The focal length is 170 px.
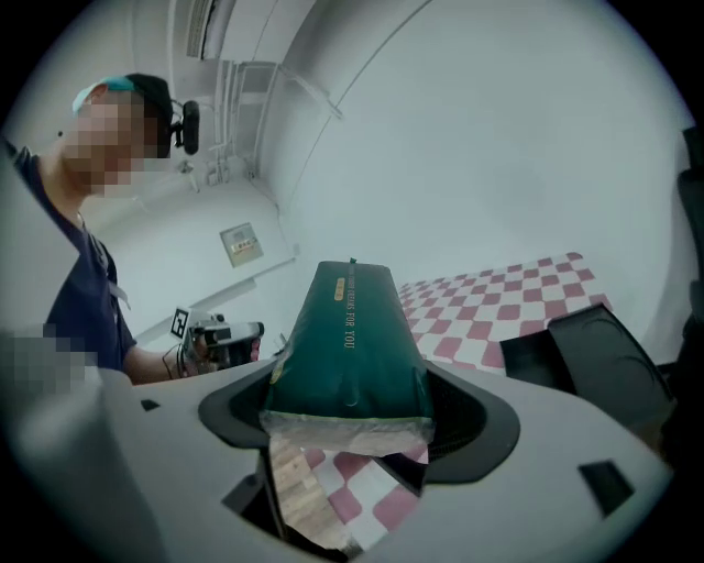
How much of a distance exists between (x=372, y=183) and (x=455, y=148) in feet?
1.788

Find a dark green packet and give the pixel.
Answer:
[350,341]

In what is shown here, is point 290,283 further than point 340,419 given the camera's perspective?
Yes

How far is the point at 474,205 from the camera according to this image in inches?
24.68

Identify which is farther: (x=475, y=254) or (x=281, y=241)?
(x=281, y=241)

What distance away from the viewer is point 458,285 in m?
0.728

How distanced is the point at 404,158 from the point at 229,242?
2277mm

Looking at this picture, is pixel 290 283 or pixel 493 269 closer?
pixel 493 269

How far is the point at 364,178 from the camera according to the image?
101.3 centimetres

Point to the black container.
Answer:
(582, 352)

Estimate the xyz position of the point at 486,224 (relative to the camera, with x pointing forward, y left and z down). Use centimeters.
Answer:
(62.3, -62.5, -25.3)

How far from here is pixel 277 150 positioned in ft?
5.226

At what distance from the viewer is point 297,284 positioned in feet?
8.003

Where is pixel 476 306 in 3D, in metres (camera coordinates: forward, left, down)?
(0.503, -0.444, 0.095)

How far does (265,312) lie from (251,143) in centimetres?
234.3

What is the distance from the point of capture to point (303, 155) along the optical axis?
133.4cm

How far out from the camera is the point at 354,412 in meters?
0.066

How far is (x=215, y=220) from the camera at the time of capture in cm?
184.0

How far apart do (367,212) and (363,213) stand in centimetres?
4.6
